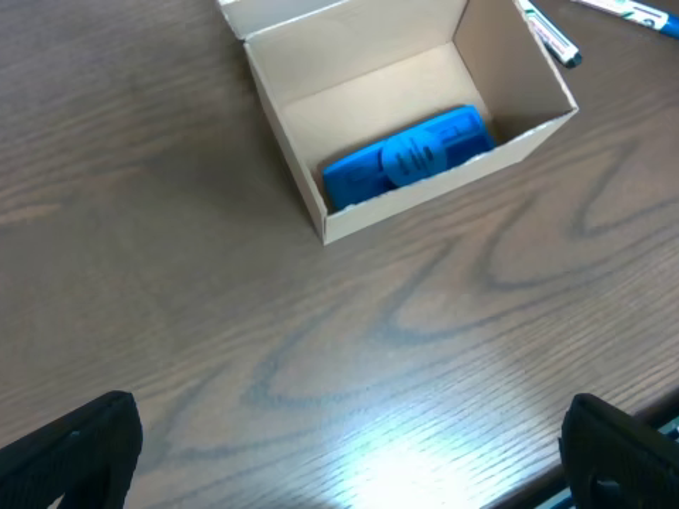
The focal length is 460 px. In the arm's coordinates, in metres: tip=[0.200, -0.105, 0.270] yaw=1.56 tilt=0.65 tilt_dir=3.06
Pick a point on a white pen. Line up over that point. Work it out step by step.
White pen: at (559, 44)
Where the gripper would land: (326, 364)
Offset right in the image ≈ 0.205 m
Offset up in the image ≈ 0.285 m
Image right, in the arm's axes = (cos(yaw), sin(yaw)) = (cos(1.56), sin(1.56)) = (0.011, 1.000)
Image up, in the arm's axes = (-sin(yaw), cos(yaw)) = (-1.000, 0.011)
Move = offset right × image right + offset up × image up = 0.205 × (0.011, 1.000) + 0.285 × (-1.000, 0.011) = (-0.283, 0.208) m
Goal = tip + move = (0.200, -0.105) + (-0.283, 0.208) = (-0.083, 0.103) m
Length of the move = √((-0.283)² + 0.208²) = 0.351 m
Lined up before the move (within 0.02 m)? 0.351 ≥ 0.02, so no
